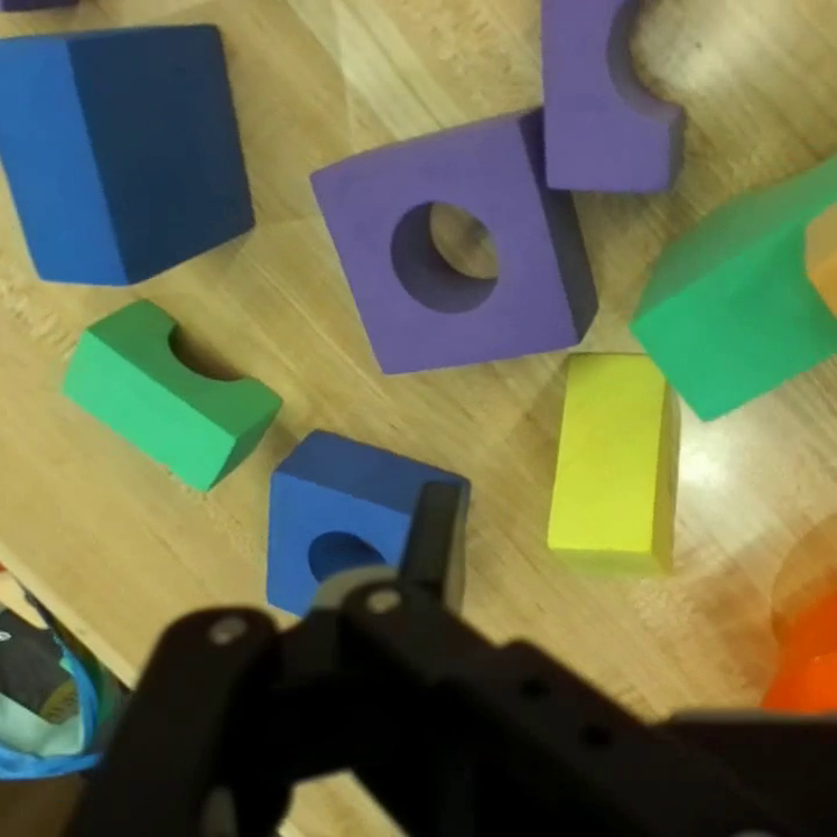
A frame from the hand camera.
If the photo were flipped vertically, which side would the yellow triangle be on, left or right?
right
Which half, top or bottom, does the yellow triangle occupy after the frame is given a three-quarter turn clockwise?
top
